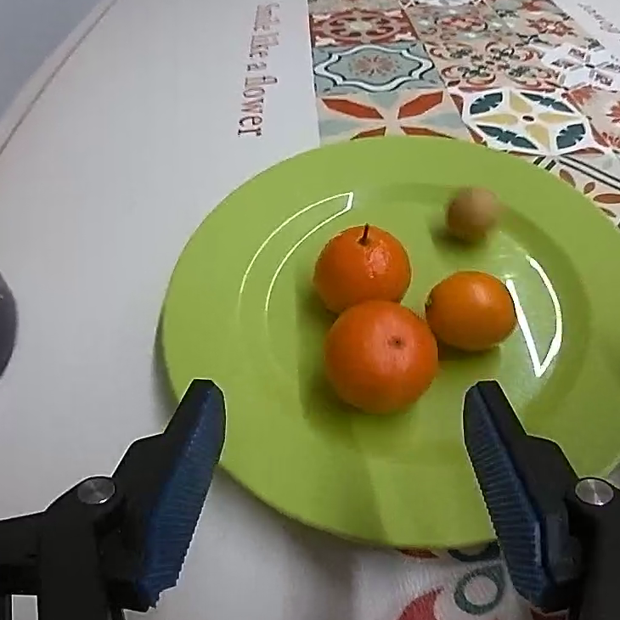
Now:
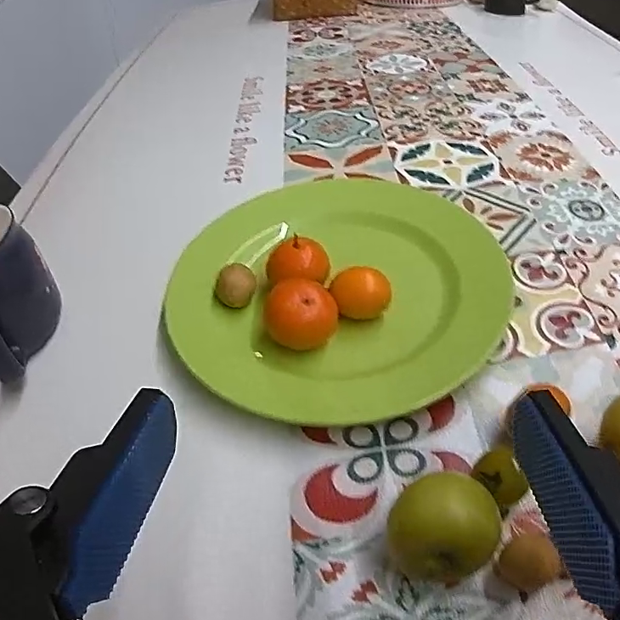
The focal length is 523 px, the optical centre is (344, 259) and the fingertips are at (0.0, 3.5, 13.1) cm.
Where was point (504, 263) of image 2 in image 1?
out of view
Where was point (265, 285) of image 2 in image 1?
[314, 297]
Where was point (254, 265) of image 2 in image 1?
[292, 261]
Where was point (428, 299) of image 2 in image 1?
[545, 317]
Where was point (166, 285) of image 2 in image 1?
[168, 285]
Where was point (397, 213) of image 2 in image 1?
[484, 188]
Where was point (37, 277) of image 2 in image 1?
out of view
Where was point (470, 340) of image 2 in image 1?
[618, 382]
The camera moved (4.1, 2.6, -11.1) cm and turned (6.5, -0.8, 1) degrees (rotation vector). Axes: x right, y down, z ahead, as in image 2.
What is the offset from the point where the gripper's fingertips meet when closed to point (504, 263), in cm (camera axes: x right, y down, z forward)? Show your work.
In image 1: out of view, so can't triangulate
Depth ≈ 32.5 cm
Right of the camera ≈ 10.3 cm
Down from the camera ≈ 0.3 cm
Offset = (right, down, depth) - fingertips = (10.3, 0.3, 32.5) - (0.0, 3.5, 13.1) = (10.3, -3.2, 19.4) cm
If I closed now, would that point be between the fingertips? no
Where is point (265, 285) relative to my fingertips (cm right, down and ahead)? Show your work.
In image 1: (314, 297)
Lens distortion: small
Without the rotation = (314, 297) rotated by (-6.5, 0.8, -1) degrees = (322, 358)
Parallax in y = 358 - 285 = 73 px
Pixels from centre = 358 - 259 = 99 px
Depth = (focal length · move down - pixels from centre · move ahead) / parallax = (523 · 2.6 - 99 · (-11.1)) / 73 = (1359.8 - (-1098.9)) / 73 = 2458.7 / 73 = 33.7 cm
Right of the camera = (x - centre x) · depth / focal length = (265 - 344) · 33.7 / 523 = -5.1 cm
Down from the camera = (y - centre y) · depth / focal length = (285 - 259) · 33.7 / 523 = 1.7 cm
Offset = (right, down, depth) - fingertips = (-5.1, 1.7, 33.7) - (0.0, 3.5, 13.1) = (-5.1, -1.8, 20.6) cm
If I closed now, would that point be between the fingertips? no
